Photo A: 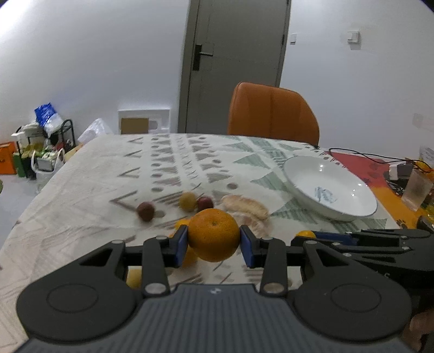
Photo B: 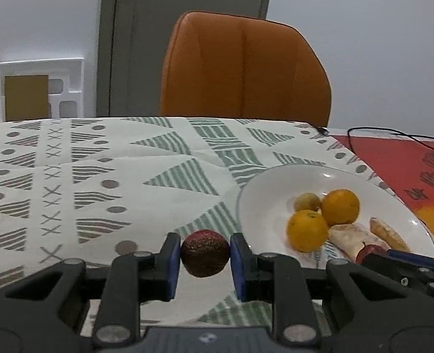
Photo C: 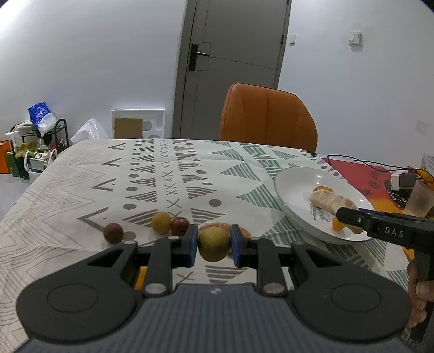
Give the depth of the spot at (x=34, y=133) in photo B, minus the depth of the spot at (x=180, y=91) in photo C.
-114.0 cm
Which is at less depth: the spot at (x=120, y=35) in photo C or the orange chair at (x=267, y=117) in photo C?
The orange chair at (x=267, y=117) in photo C
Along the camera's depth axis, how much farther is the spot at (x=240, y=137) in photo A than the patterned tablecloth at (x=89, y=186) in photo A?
28.7 cm
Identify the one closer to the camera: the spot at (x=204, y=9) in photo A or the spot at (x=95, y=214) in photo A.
The spot at (x=95, y=214) in photo A
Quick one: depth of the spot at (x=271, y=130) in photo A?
88.1 cm
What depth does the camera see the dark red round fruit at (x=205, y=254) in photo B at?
13.2 cm
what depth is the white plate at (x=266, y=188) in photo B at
31.5 cm
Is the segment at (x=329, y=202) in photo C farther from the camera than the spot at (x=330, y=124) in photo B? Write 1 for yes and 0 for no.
0
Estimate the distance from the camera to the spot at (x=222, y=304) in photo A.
5.3 cm
